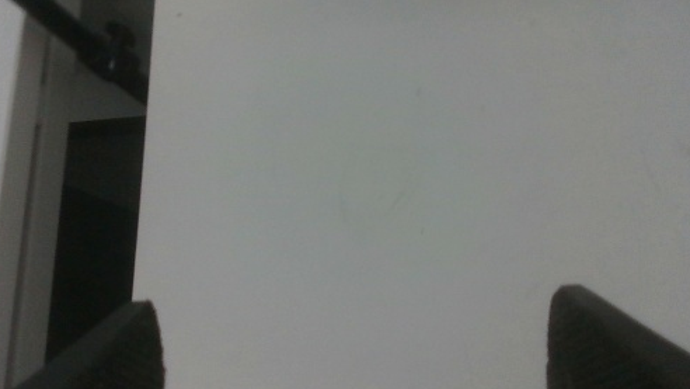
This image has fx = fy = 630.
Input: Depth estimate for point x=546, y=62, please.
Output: 14.0 inches
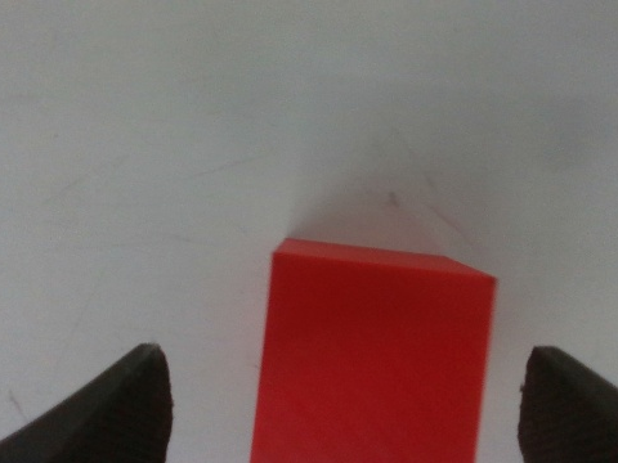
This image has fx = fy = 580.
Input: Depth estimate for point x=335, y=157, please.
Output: 6.7 inches
